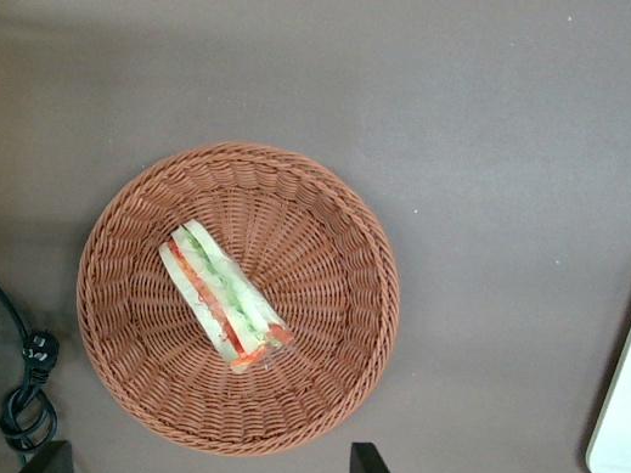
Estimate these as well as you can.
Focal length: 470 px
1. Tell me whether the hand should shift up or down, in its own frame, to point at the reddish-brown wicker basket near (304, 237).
up
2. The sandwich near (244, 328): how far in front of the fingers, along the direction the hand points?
20.4 cm
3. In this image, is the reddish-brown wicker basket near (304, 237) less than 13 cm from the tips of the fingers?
no
